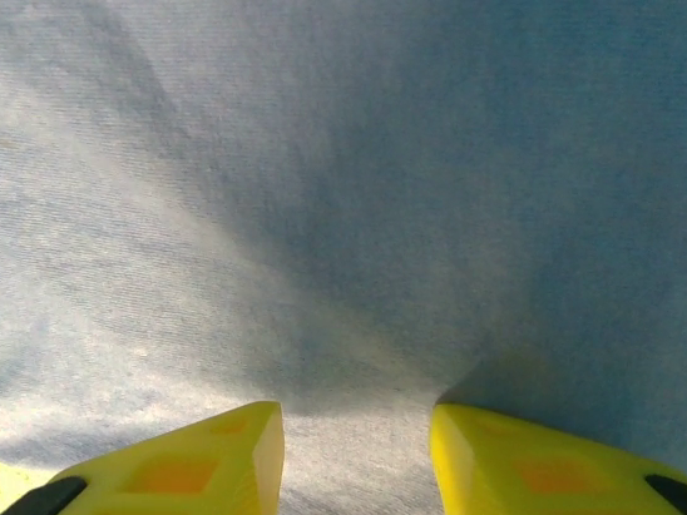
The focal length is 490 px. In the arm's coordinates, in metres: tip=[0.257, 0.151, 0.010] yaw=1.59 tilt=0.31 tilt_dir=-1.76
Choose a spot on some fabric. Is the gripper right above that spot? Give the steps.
Fabric: pixel (356, 182)
Where the gripper would land: (365, 416)
Gap right in the image ~ -0.001 m
Gap up in the image ~ 0.047 m
Image right, in the arm's axes = (cos(yaw), sin(yaw)) = (cos(1.59), sin(1.59)) = (-0.019, 1.000)
Image up, in the arm's axes = (-sin(yaw), cos(yaw)) = (-1.000, -0.019)
Move = gap right * image right + gap up * image up = -0.001 * (-0.019, 1.000) + 0.047 * (-1.000, -0.019) = (-0.047, -0.002) m
Target = tip + move = (0.257, 0.151) + (-0.047, -0.002) = (0.210, 0.149) m
Distance to move = sqrt((-0.047)**2 + (-0.002)**2) = 0.047 m
Lined up (within 0.02 m)? 0.047 >= 0.02, so no
